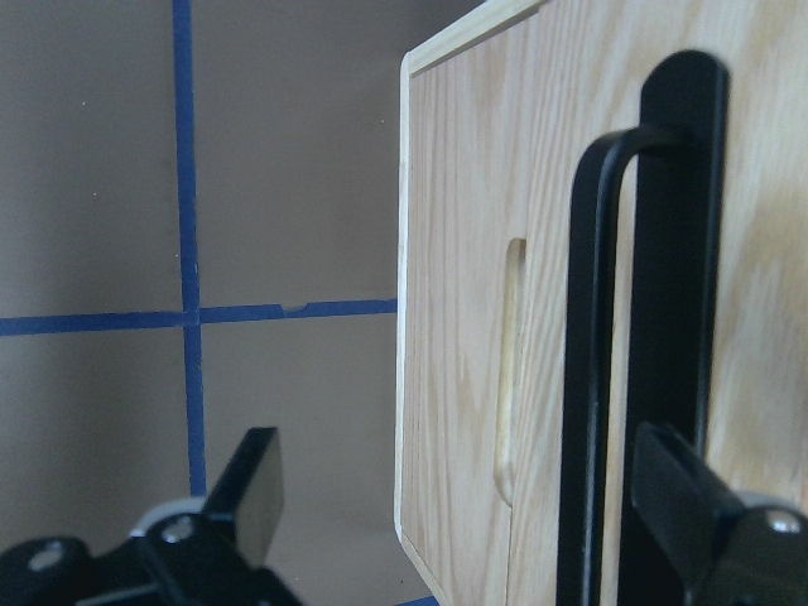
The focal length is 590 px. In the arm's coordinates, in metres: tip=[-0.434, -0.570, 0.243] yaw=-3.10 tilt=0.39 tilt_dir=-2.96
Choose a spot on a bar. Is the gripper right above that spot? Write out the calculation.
Bar: at (595, 380)
Spot straight below the gripper: (299, 311)
Gap right in the image ≈ 0.033 m
Gap up in the image ≈ 0.018 m, ignoring height (the point only appears below the landing spot because of the viewpoint)
Image right, in the arm's axes = (cos(yaw), sin(yaw)) = (cos(-3.10), sin(-3.10)) = (-0.999, -0.042)
Image up, in the arm's axes = (-sin(yaw), cos(yaw)) = (0.042, -0.999)
Move = gap right · image right + gap up · image up = 0.033 · (-0.999, -0.042) + 0.018 · (0.042, -0.999) = (-0.032, -0.019) m
New position = tip + move = (-0.434, -0.570) + (-0.032, -0.019) = (-0.466, -0.589) m
Distance to move = √((-0.032)² + (-0.019)²) = 0.037 m
Lined up (within 0.02 m)? 0.037 ≥ 0.02, so no
